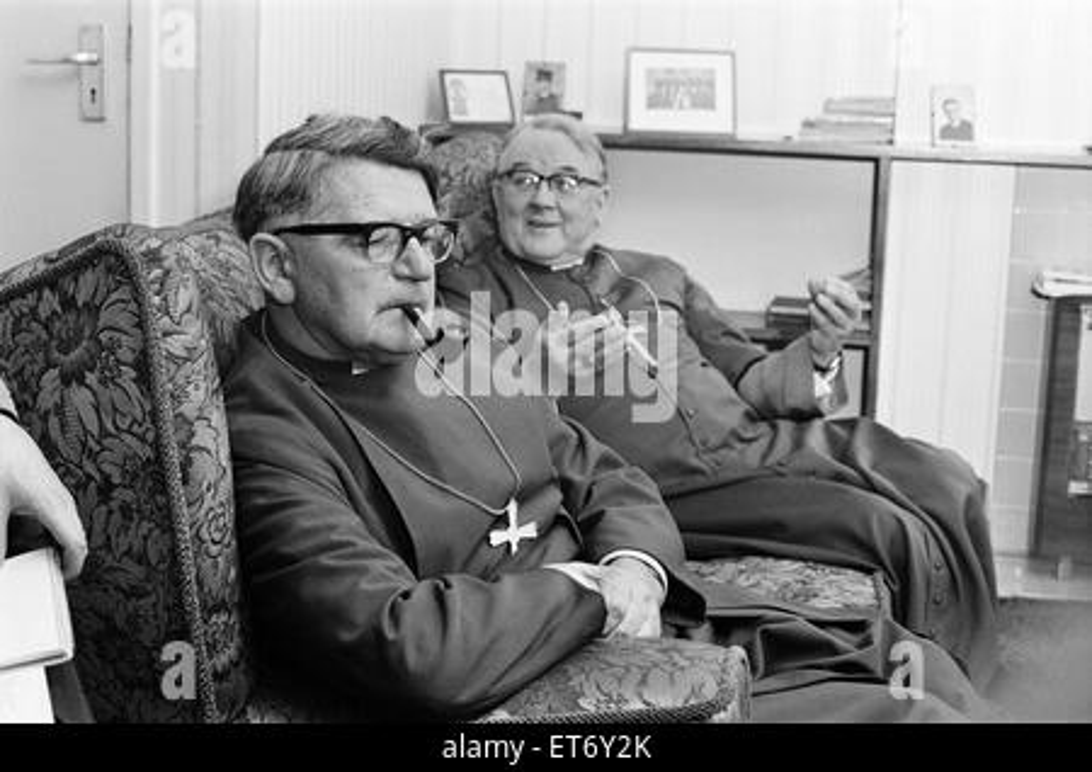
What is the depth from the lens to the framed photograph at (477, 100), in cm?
391.6
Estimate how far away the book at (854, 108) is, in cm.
380.1
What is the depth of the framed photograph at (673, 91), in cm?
390.8
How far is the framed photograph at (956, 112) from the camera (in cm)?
386.3
